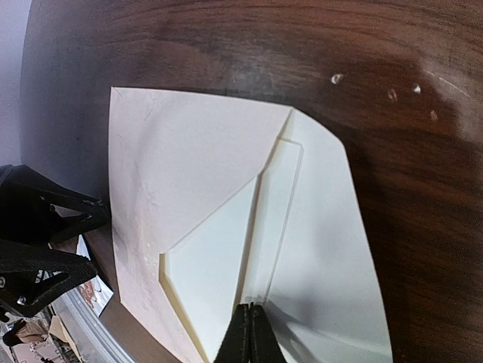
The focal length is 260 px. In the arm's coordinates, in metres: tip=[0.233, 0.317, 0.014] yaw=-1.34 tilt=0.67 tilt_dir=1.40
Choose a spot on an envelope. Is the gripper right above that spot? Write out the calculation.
Envelope: at (235, 208)
Spot straight below the gripper: (253, 314)
Offset right in the image ≈ -0.005 m
Offset up in the image ≈ 0.045 m
Image right, in the arm's axes = (cos(yaw), sin(yaw)) = (cos(-1.34), sin(-1.34)) = (0.229, -0.973)
Image up, in the arm's axes = (-sin(yaw), cos(yaw)) = (0.973, 0.229)
Move = offset right × image right + offset up × image up = -0.005 × (0.229, -0.973) + 0.045 × (0.973, 0.229) = (0.043, 0.015) m
Goal = tip + move = (0.233, 0.317) + (0.043, 0.015) = (0.276, 0.332) m
Length of the move = √(0.043² + 0.015²) = 0.046 m
Lined up (within 0.02 m)? 0.046 ≥ 0.02, so no
